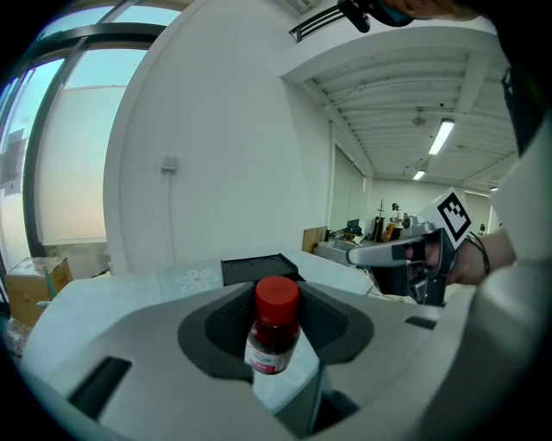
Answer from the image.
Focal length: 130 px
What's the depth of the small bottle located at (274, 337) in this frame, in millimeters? 82 mm
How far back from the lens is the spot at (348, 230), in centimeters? 339.9 cm
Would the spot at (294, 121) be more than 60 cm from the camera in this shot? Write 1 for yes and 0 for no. 1
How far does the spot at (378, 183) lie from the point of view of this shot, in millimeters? 3934 mm
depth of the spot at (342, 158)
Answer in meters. 2.584 m
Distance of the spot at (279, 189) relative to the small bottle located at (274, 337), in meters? 1.111 m
